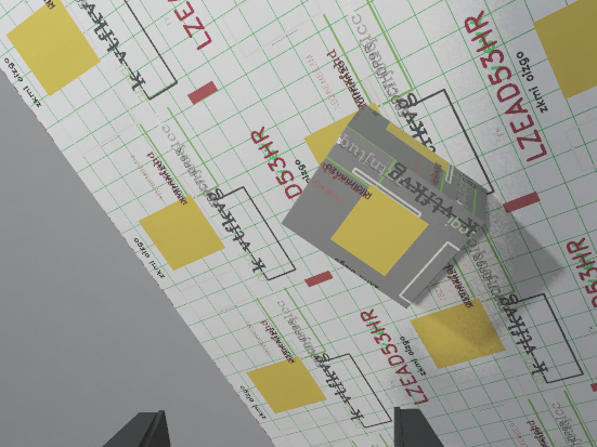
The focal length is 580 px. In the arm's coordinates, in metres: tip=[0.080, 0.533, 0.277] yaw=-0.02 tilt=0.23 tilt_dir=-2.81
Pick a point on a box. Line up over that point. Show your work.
Box: pixel (388, 208)
Where the gripper would land: (432, 75)
Gap right in the image ≈ -0.019 m
Gap up in the image ≈ -0.067 m
Image right, in the arm's axes = (cos(yaw), sin(yaw)) = (cos(-0.02), sin(-0.02)) = (1.000, -0.020)
Image up, in the arm's axes = (-sin(yaw), cos(yaw)) = (0.020, 1.000)
Move = gap right × image right + gap up × image up = -0.019 × (1.000, -0.020) + (-0.067) × (0.020, 1.000) = (-0.020, -0.067) m
New position = tip + move = (0.080, 0.533) + (-0.020, -0.067) = (0.060, 0.466) m
Length of the move = √((-0.020)² + (-0.067)²) = 0.070 m
Lined up before the move (within 0.02 m)? 0.070 ≥ 0.02, so no
